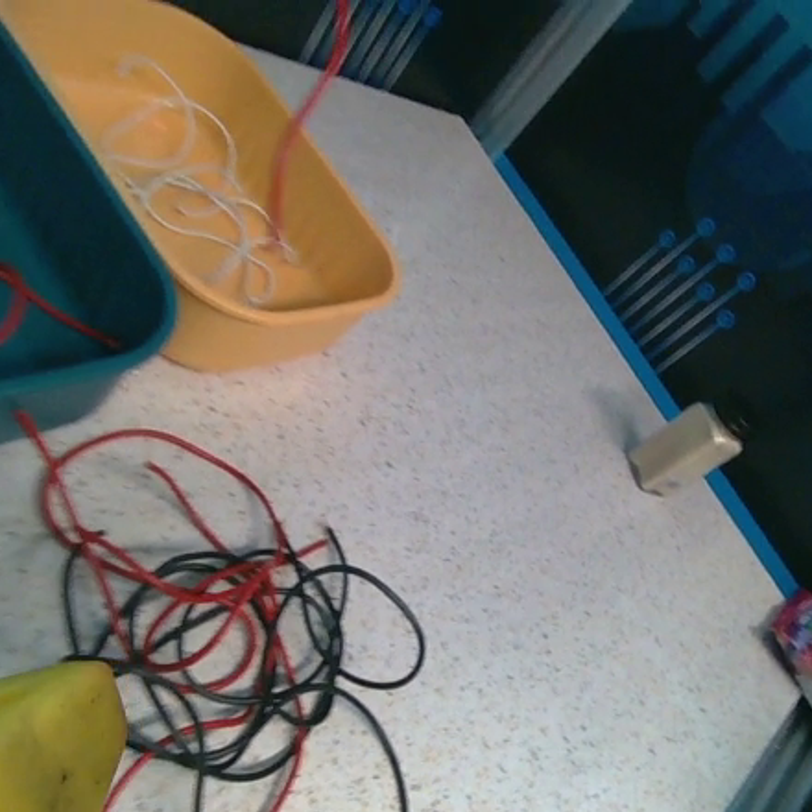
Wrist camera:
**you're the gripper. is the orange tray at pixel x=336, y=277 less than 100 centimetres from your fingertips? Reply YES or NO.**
YES

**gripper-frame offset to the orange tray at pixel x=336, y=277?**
9.3 centimetres to the left / 4.6 centimetres down / 40.1 centimetres forward

